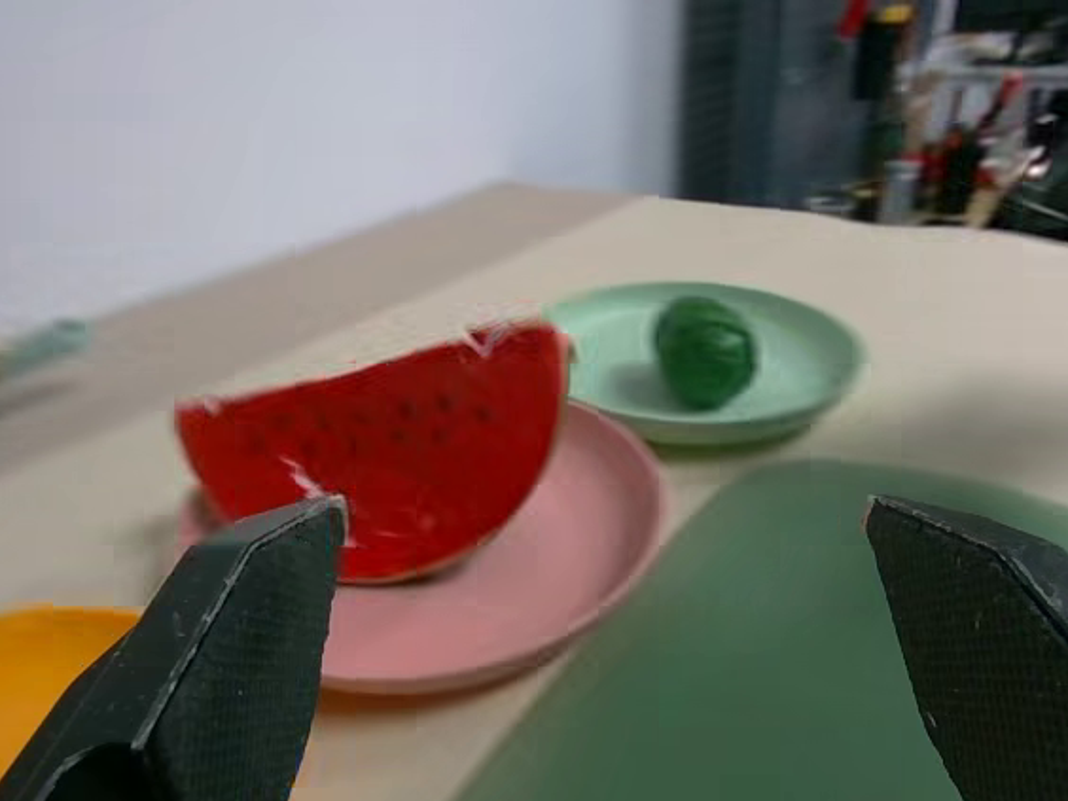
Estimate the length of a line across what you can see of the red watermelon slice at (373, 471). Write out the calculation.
Physical size ≈ 13.7 cm
Edges: (218, 510), (556, 426)
Size in the image = √((556 - 218)² + (510 - 426)²) = 348 px
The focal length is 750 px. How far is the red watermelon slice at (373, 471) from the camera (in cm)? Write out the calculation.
Distance from the camera = focal length · physical size / size in the image = 750 · 13.7 / 348 = 29.5 cm
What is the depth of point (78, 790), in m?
0.054
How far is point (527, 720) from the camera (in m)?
0.235
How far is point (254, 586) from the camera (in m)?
0.073
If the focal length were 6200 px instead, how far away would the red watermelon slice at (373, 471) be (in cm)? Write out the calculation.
Distance from the camera = focal length · physical size / size in the image = 6200 · 13.7 / 348 = 244.1 cm
